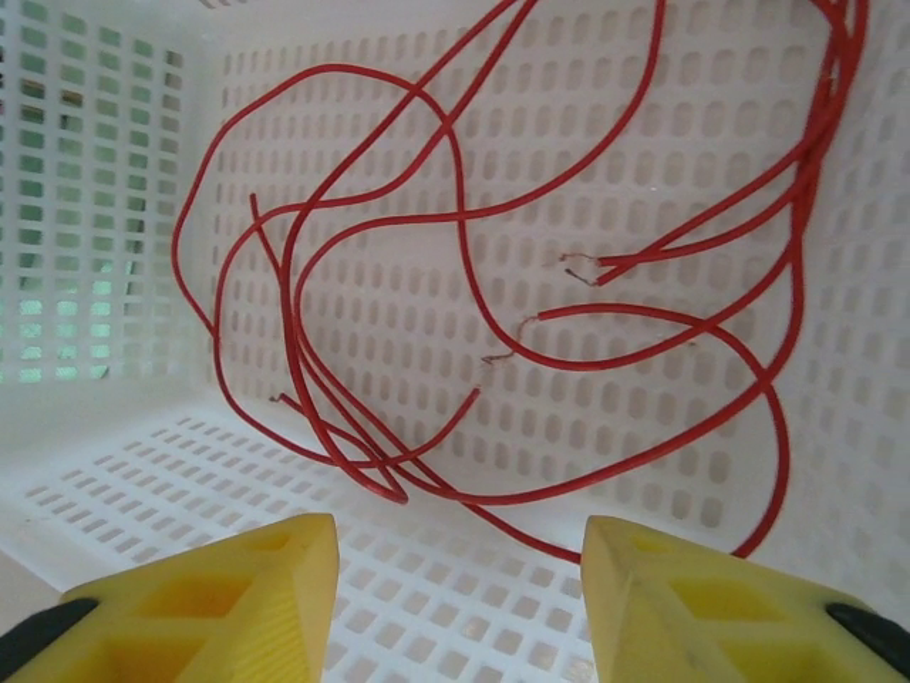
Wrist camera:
How much approach distance remains between the fingertips and the perforated white basket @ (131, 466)? (in meters)
Answer:
around 0.121 m
Need to know: does aligning with the perforated white basket require a leftward move of the jaws? True or false?
Answer:
true
